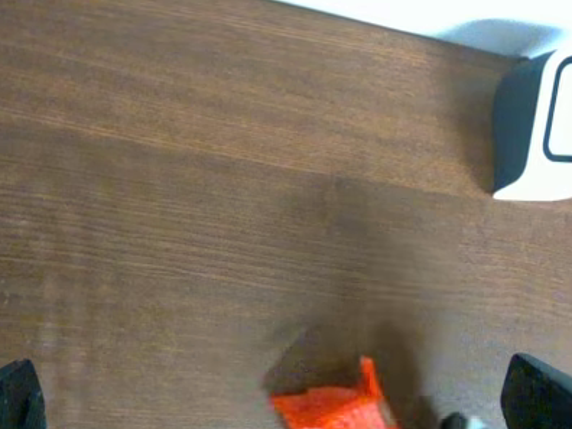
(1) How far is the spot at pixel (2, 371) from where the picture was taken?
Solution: 86 millimetres
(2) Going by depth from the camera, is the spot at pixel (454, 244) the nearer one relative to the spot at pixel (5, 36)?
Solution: No
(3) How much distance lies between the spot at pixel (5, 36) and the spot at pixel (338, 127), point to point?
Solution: 286 millimetres
